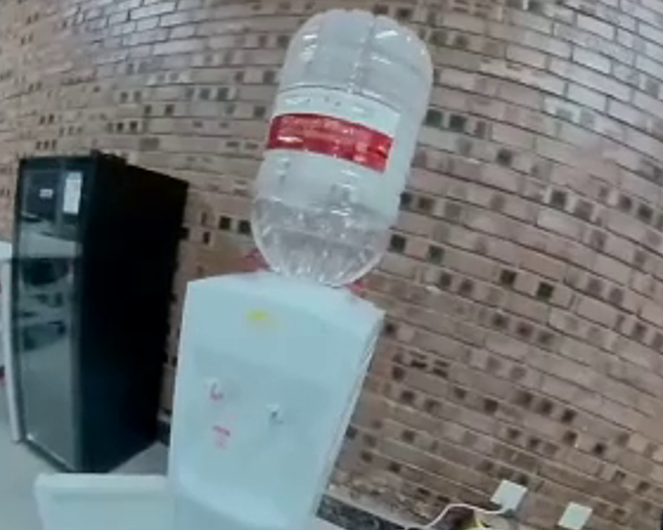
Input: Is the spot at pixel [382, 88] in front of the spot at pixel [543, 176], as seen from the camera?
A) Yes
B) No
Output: A) Yes
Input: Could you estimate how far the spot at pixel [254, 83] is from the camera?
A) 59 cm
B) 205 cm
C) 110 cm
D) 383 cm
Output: C) 110 cm
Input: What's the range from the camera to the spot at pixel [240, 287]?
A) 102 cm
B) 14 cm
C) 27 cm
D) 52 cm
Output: D) 52 cm
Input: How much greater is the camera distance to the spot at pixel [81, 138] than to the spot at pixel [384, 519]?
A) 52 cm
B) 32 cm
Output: B) 32 cm
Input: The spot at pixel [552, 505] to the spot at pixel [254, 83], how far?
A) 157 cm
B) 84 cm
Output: A) 157 cm
